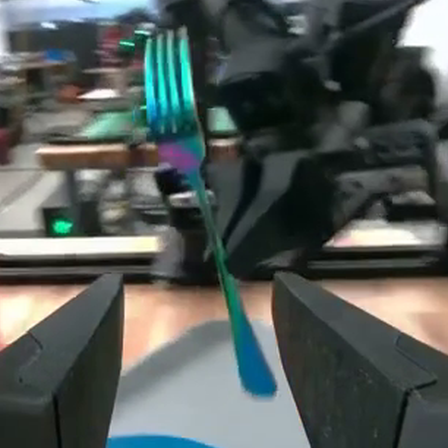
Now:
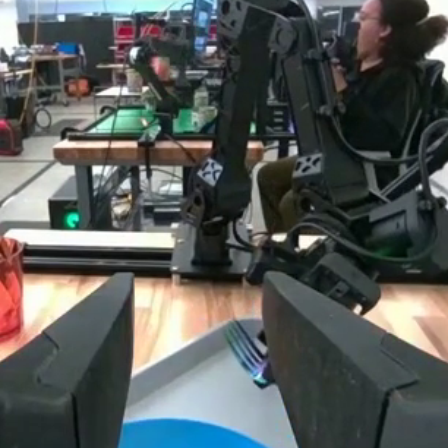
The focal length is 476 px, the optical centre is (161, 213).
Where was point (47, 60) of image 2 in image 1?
[36, 68]
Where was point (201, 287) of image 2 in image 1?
[188, 292]
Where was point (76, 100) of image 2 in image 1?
[67, 106]
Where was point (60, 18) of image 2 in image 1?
[48, 25]
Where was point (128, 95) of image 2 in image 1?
[113, 99]
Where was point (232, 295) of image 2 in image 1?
[219, 299]
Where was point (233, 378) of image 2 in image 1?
[220, 390]
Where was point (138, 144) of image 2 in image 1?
[125, 146]
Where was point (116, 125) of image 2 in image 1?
[100, 128]
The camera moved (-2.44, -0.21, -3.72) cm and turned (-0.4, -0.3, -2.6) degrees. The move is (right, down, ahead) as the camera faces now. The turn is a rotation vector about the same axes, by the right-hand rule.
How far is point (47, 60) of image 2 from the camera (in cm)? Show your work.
In image 1: (36, 68)
Lens distortion: small
Without the rotation = (36, 68) rotated by (0.4, 0.3, 2.6) degrees = (45, 59)
Disparity in x = 45 - 47 = -2 px, too small to triangulate
Depth by eye ≈ 567.8 cm
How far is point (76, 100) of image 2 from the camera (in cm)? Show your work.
In image 1: (67, 106)
Lens distortion: small
Without the rotation = (67, 106) rotated by (0.4, 0.3, 2.6) degrees = (74, 99)
Disparity in x = 74 - 76 = -2 px, too small to triangulate
Depth by eye ≈ 593.3 cm
